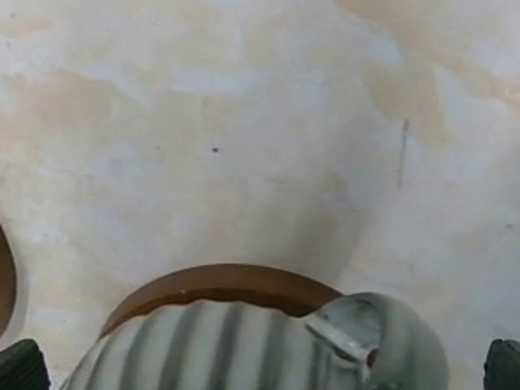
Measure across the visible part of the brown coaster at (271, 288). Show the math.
True span ≈ 6.2 cm
Opposite edges: (122, 302), (322, 284)
Span in pixels = √((322 - 122)² + (302 - 284)²) = 201 px
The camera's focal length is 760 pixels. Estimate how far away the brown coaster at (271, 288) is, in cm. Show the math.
Distance from the camera = focal length · true span / span in pixels = 760 · 6.2 / 201 = 23.4 cm
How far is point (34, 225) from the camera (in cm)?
22.9
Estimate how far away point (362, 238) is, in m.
0.211
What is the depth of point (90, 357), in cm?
19.9
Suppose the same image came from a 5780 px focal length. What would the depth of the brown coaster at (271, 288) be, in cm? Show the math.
Distance from the camera = focal length · true span / span in pixels = 5780 · 6.2 / 201 = 178.3 cm
